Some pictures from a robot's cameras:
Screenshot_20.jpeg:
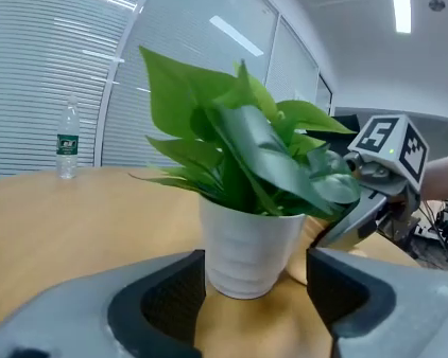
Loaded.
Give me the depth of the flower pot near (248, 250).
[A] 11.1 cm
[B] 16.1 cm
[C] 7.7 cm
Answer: A
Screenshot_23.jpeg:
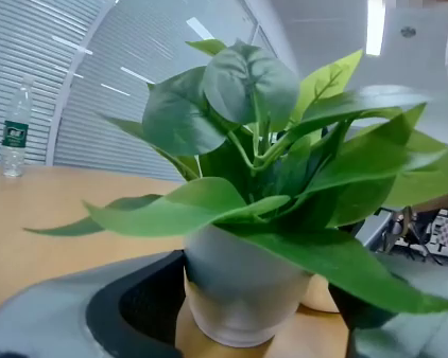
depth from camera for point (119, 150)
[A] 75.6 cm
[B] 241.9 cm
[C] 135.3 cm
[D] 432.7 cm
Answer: A
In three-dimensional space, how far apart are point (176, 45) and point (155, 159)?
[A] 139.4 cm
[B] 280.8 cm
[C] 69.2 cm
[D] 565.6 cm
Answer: C
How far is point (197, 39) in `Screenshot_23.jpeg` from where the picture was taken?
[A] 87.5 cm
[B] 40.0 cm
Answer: A
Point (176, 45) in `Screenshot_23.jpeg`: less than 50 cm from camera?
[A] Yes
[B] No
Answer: B
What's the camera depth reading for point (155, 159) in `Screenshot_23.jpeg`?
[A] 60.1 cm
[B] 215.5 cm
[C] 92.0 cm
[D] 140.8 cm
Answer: C
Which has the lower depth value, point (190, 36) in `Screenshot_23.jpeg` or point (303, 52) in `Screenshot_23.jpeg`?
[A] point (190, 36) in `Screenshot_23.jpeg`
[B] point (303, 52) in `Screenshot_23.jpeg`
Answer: A
